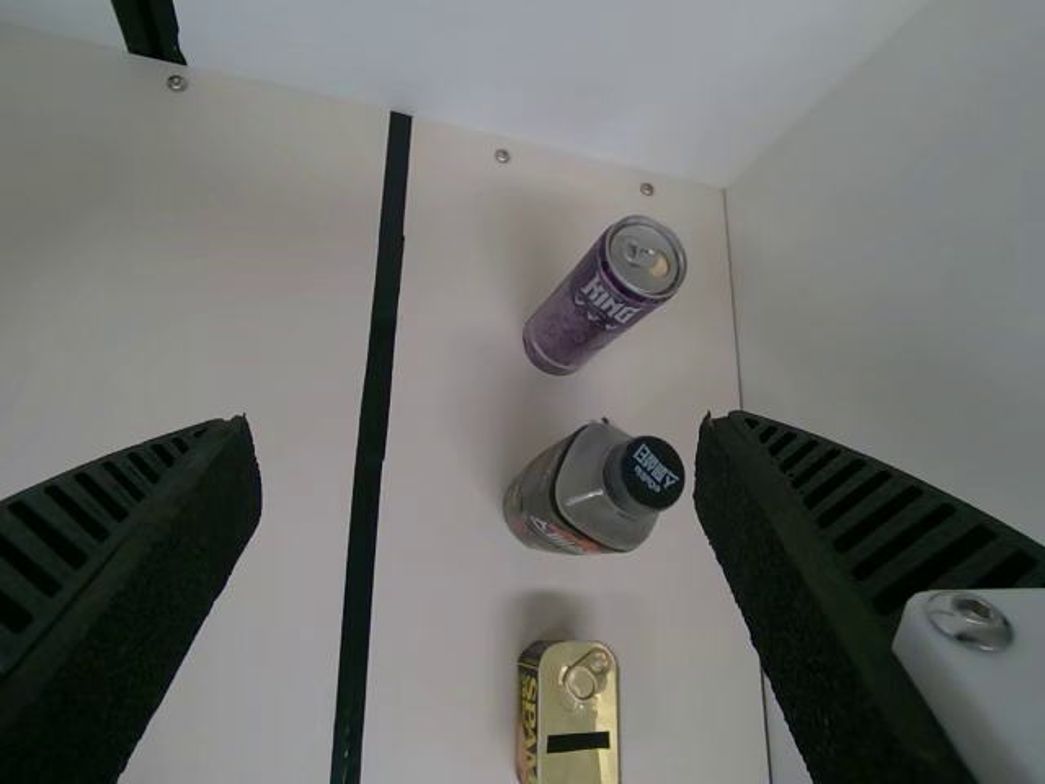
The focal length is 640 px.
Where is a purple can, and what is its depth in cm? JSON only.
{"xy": [632, 270], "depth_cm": 37.8}
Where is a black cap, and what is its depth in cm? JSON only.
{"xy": [650, 469], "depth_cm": 32.9}
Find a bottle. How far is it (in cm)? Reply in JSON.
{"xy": [590, 497], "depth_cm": 35.0}
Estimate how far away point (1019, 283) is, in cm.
34.7
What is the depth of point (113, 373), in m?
0.411
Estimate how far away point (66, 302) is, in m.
0.414
